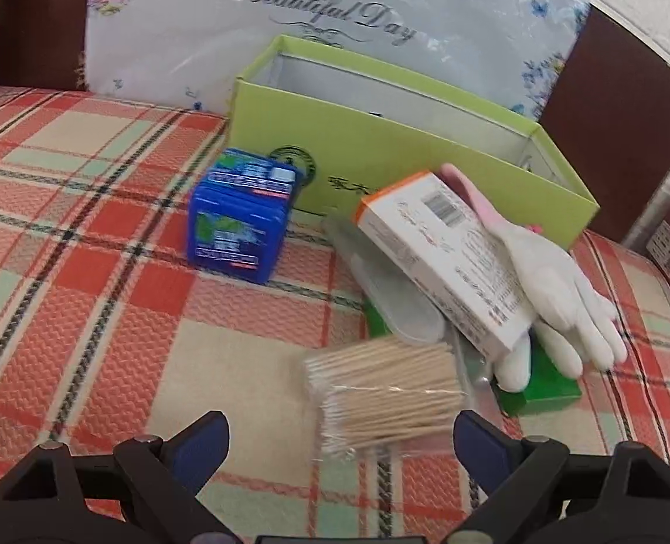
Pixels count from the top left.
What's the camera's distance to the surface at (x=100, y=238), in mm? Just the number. 244
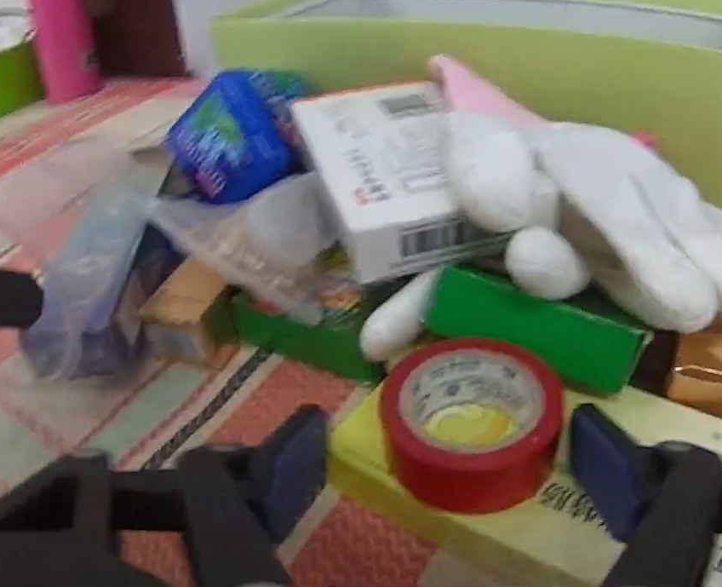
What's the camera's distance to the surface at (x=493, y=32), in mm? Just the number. 240
